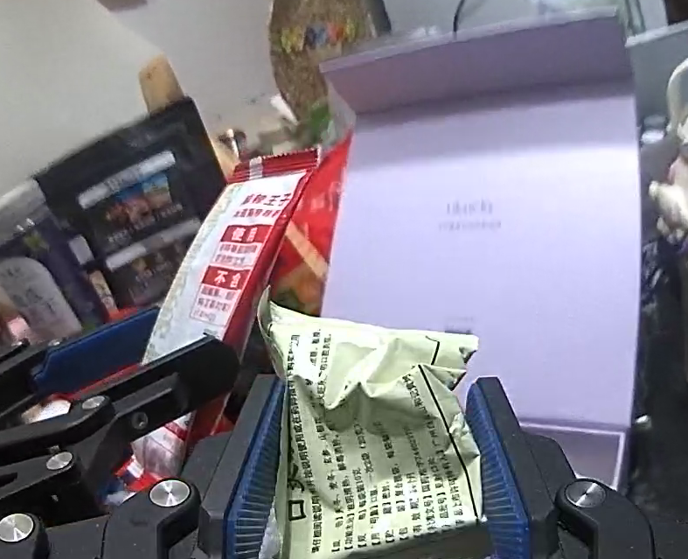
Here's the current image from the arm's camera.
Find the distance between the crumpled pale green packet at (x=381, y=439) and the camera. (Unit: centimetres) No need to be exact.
11
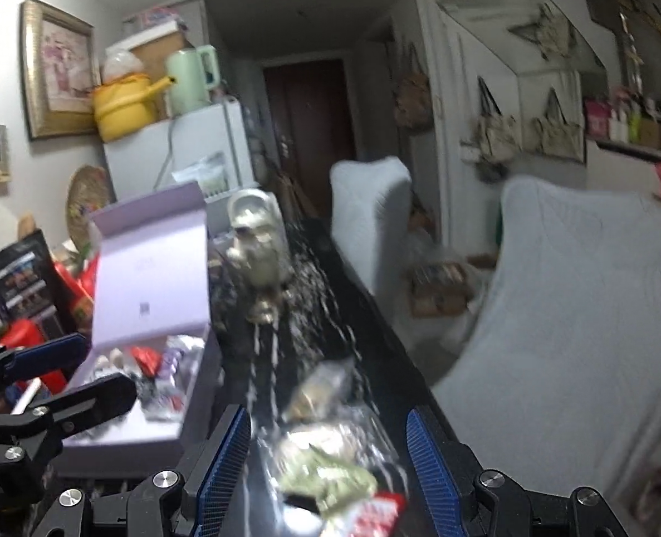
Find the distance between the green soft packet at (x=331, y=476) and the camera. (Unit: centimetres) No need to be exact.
26
